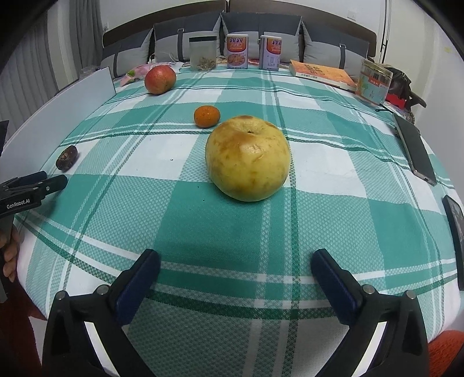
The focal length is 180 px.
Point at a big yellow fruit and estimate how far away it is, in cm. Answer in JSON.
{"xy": [248, 158], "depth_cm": 10.3}
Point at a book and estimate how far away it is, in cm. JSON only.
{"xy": [322, 72], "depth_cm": 39.4}
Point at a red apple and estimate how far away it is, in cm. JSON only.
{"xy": [160, 79], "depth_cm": 27.2}
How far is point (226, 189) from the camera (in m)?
0.119
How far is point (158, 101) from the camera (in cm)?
27.9
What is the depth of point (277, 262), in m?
0.107
